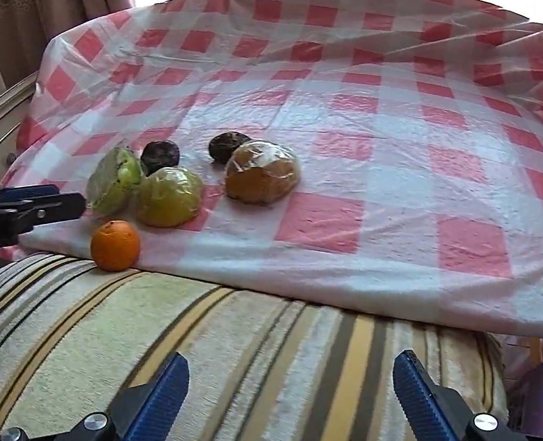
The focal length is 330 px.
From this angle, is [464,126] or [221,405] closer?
[221,405]

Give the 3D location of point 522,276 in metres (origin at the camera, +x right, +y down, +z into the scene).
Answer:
(0.172, 0.032, 0.173)

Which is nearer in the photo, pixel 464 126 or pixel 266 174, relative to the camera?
pixel 266 174

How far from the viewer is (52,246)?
0.262 m

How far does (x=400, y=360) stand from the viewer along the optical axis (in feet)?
0.328

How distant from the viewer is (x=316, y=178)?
0.268 m

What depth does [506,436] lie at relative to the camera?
50 mm

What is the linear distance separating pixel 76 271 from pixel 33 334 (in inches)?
2.93

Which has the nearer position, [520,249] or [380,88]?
[520,249]

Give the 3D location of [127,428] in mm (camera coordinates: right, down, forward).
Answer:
(-38, 51, 64)

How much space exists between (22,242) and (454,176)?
0.441m

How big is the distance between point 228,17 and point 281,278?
2.044ft

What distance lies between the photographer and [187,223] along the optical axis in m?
0.249

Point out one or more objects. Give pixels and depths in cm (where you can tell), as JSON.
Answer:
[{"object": "dark fruit", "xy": [229, 146]}, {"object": "brown wrapped fruit", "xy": [263, 172], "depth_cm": 24.2}, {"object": "striped cover", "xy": [237, 399], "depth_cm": 11.9}]

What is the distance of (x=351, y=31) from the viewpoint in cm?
53.6

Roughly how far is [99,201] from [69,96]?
38.3cm

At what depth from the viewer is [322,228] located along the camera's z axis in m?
0.226

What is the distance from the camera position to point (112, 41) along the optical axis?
1.783ft
